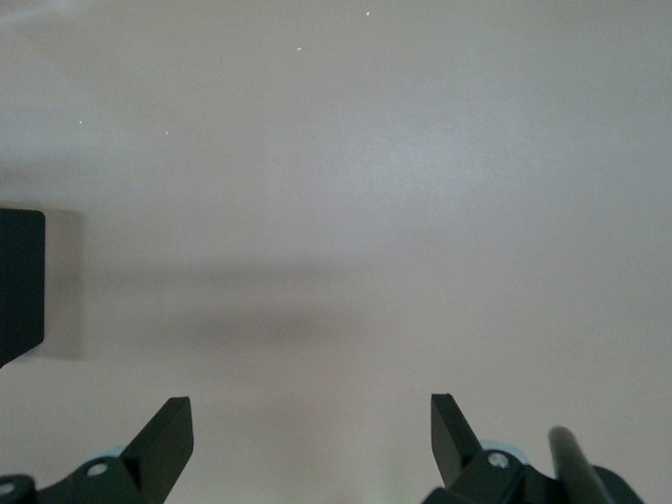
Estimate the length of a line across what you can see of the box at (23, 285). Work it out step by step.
True size ~ 22.3 cm
Endpoints: (23, 209), (23, 354)
Size in the image = 354 - 209 = 145 px
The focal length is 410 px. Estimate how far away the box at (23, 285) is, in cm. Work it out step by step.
Distance = focal length * true size / size in the image = 410 * 22.3 / 145 = 63.1 cm
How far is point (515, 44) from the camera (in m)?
0.59
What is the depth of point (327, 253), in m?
0.64
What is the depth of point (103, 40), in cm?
61.7
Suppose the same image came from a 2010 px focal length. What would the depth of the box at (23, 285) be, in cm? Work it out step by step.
Distance = focal length * true size / size in the image = 2010 * 22.3 / 145 = 309.1 cm
